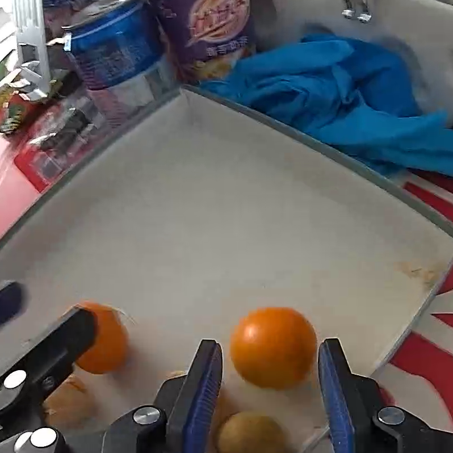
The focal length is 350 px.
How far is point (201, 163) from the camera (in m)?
0.221
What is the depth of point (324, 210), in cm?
19.0
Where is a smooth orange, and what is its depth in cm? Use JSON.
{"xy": [273, 343], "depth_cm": 12.3}
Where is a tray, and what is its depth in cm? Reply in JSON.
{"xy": [208, 213], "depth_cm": 20.1}
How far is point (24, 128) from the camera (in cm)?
31.5
